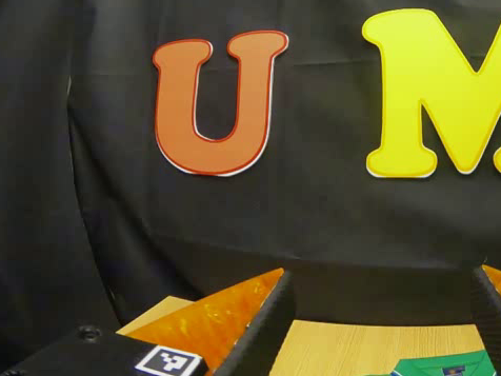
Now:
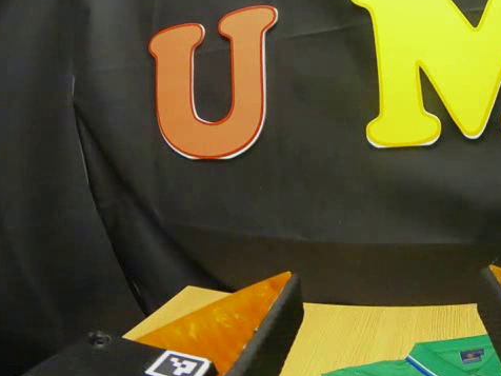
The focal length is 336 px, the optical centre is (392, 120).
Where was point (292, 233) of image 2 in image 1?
[283, 253]
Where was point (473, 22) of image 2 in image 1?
[474, 67]
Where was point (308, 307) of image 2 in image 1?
[295, 323]
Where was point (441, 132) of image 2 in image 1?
[437, 166]
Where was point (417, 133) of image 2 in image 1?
[414, 165]
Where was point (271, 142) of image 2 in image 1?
[271, 164]
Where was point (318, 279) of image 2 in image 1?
[307, 297]
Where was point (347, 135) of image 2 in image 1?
[347, 163]
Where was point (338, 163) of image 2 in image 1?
[335, 189]
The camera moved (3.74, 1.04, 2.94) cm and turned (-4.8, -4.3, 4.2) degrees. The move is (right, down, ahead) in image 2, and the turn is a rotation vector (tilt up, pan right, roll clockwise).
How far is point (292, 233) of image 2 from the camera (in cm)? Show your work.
In image 1: (283, 253)
Lens distortion: too large to triangulate
Depth by eye ~ 48.9 cm
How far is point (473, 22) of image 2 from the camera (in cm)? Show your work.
In image 1: (474, 67)
Lens distortion: too large to triangulate
Depth by eye ~ 41.8 cm
